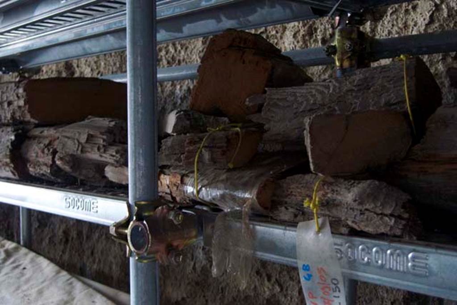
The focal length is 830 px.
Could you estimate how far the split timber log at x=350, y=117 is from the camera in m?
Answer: Roughly 1.30 m from the viewpoint.
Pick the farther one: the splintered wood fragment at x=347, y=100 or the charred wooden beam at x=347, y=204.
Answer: The splintered wood fragment lies farther out.
